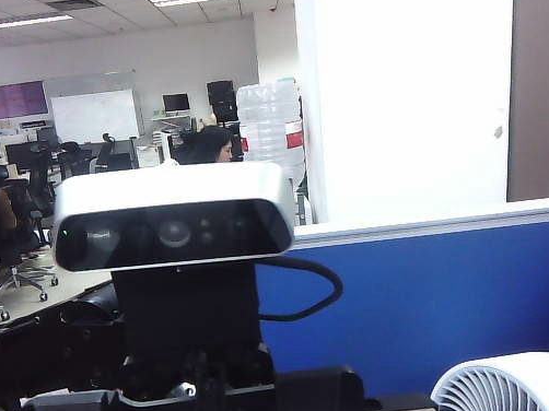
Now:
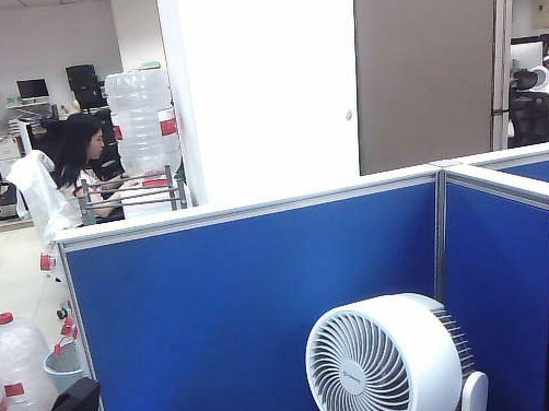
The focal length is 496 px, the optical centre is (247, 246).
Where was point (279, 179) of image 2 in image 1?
[410, 200]
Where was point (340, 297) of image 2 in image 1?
[476, 346]
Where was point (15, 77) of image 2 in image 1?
[163, 91]
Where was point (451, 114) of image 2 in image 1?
out of view
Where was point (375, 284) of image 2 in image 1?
[522, 339]
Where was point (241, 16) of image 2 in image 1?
[382, 26]
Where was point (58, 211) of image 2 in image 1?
hidden
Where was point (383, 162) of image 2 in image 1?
[538, 190]
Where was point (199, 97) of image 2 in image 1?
[330, 110]
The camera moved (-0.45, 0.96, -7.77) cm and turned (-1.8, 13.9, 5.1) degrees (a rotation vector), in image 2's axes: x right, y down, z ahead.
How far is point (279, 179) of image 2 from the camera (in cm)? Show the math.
Same point in image 1: (410, 200)
Lens distortion: small
Corrected for the turn = (410, 200) rotated by (1.8, -13.9, -5.1) degrees = (280, 178)
Parallax in x = 280 − 279 = 1 px, too small to triangulate
Estimated depth ≈ 195.7 cm
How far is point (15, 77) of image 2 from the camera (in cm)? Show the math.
Same point in image 1: (163, 91)
Lens distortion: small
Corrected for the turn = (163, 91) rotated by (1.8, -13.9, -5.1) degrees = (14, 75)
Parallax in y = 75 − 77 = -2 px, too small to triangulate
Estimated depth ≈ 508.6 cm
